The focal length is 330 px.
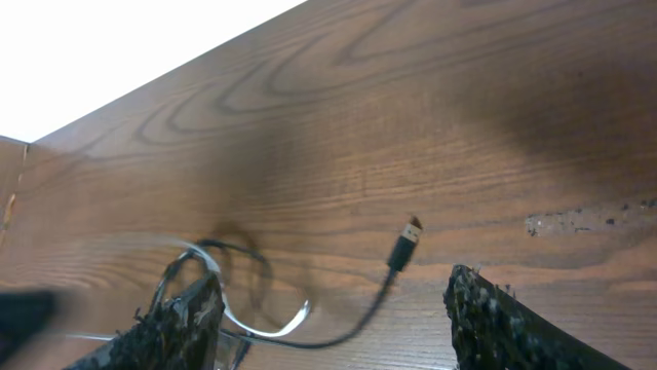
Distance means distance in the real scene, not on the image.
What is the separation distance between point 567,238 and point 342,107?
0.23m

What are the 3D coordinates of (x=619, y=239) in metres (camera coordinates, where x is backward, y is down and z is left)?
(-0.213, 0.036, -0.190)

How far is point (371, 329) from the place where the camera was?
0.926 feet

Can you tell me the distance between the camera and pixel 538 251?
0.23 metres

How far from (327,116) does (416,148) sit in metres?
0.11

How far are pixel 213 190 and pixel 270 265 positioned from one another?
0.458 ft

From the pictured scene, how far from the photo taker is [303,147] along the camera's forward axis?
370mm

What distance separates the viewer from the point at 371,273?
294 millimetres

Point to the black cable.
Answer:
(382, 293)

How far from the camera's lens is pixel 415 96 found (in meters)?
0.31

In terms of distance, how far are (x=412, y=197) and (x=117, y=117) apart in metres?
0.59

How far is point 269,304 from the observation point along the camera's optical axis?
34.3 centimetres

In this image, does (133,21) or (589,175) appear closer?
(589,175)

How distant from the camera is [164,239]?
1.506 ft

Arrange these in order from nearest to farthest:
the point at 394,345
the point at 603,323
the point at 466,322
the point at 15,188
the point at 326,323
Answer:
the point at 466,322 < the point at 603,323 < the point at 394,345 < the point at 326,323 < the point at 15,188

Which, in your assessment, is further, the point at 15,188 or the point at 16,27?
the point at 15,188

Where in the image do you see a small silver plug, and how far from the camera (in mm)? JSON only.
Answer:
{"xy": [403, 247], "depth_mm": 285}

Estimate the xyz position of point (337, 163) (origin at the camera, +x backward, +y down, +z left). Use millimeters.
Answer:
(-341, -20, -12)

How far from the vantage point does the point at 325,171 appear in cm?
34.6
